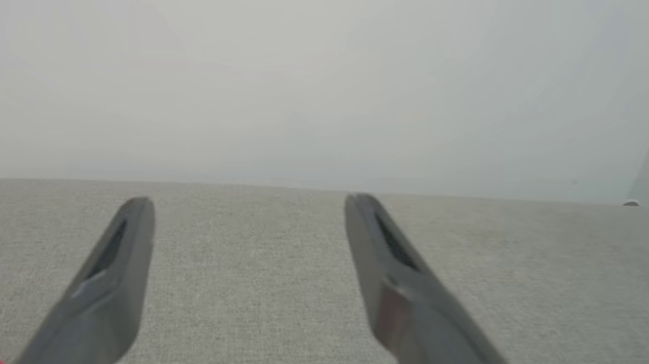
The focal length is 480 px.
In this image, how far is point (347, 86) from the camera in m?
0.615

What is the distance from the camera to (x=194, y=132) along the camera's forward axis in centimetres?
59.8

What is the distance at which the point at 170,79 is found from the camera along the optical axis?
55.7cm

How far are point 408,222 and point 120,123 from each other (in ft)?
1.195

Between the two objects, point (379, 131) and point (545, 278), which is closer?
point (545, 278)

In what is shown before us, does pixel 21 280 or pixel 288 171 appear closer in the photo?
pixel 21 280

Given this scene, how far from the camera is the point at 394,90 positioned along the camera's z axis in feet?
2.070

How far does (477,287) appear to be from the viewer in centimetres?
38.2

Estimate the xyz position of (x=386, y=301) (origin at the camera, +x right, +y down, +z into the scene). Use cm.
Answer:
(1.0, 1.9, 8.3)

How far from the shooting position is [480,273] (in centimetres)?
39.9

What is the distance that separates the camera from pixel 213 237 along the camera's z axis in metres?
0.392

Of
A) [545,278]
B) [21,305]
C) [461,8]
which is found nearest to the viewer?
[21,305]

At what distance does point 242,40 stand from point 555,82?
1.381 feet

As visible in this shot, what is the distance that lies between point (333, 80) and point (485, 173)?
0.273 metres

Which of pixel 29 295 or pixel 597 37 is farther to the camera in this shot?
pixel 597 37

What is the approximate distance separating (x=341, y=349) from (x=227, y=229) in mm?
147

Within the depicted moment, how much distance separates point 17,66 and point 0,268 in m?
0.297

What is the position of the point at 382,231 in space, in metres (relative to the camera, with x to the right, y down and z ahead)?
(0.010, 0.009, 0.093)

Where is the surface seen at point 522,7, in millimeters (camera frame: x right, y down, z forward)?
(241, -215, 608)

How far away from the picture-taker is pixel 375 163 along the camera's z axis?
2.239ft

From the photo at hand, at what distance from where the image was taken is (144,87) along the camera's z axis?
55.4 centimetres

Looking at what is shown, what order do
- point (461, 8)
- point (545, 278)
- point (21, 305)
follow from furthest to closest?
point (461, 8), point (545, 278), point (21, 305)

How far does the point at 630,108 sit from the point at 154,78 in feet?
2.151
